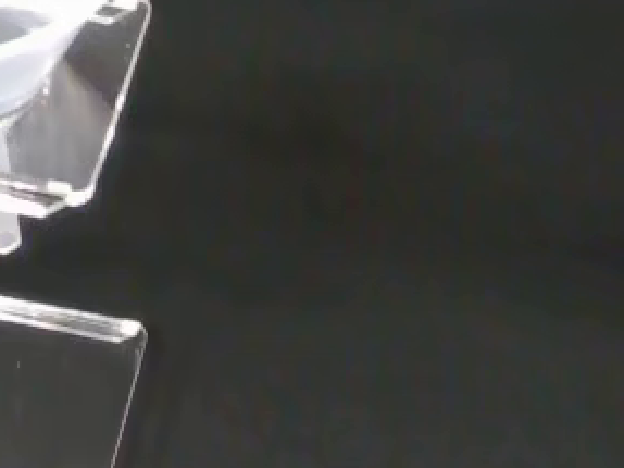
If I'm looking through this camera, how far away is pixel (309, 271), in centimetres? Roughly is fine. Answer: Pixel (309, 271) sits about 55 cm away.
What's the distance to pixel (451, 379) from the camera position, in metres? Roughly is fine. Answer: Pixel (451, 379) sits about 0.52 m away.
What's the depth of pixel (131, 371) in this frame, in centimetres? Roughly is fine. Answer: I'd say 50 cm.
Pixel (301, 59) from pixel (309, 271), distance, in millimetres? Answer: 123 mm or so.
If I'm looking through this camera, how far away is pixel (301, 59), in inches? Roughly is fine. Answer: The camera is 24 in from pixel (301, 59).
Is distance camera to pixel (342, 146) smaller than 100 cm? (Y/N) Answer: Y
